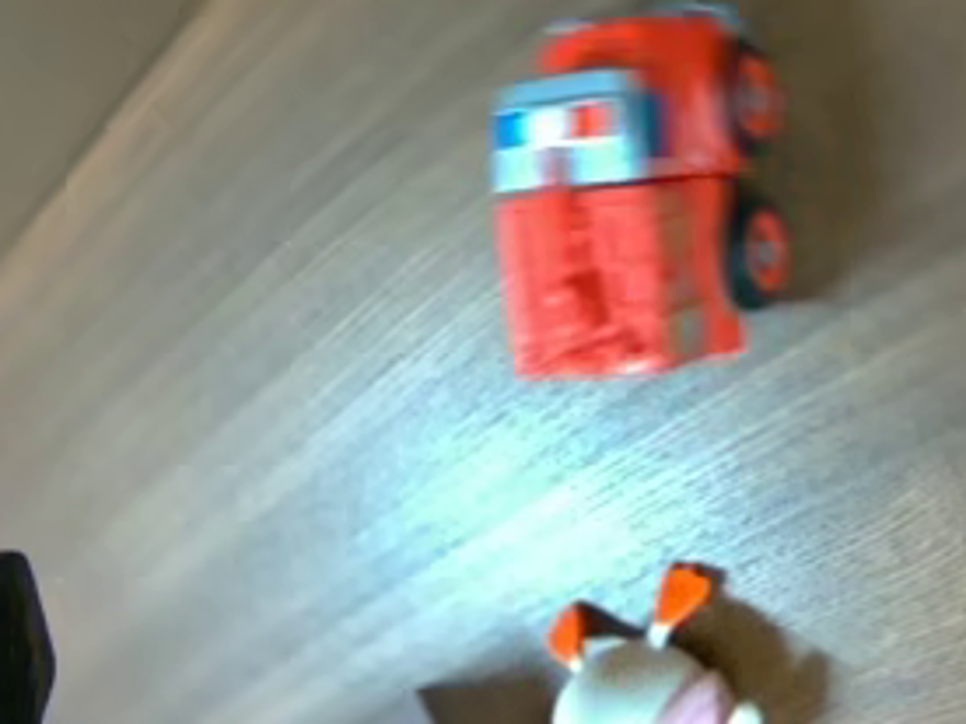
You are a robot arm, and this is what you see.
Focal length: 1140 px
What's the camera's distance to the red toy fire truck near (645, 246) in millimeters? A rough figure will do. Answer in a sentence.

The distance between the camera and the red toy fire truck near (645, 246) comes out to 274 mm.

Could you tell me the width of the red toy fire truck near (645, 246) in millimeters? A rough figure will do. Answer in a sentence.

The width across the red toy fire truck near (645, 246) works out to 67 mm.

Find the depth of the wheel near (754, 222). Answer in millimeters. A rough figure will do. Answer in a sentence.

In this image, the depth of the wheel near (754, 222) is roughly 310 mm.

